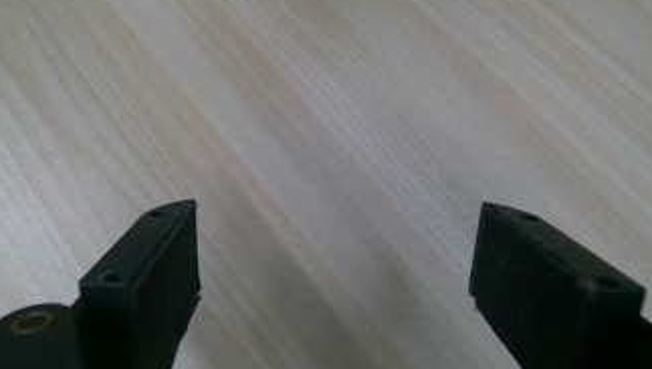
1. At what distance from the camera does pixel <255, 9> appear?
15.0 cm
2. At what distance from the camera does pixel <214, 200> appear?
13.1 cm
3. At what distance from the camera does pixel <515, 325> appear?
8.4 cm
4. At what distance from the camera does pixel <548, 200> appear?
14.4 cm
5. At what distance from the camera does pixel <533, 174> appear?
14.5 cm
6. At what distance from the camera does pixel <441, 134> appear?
14.5 cm
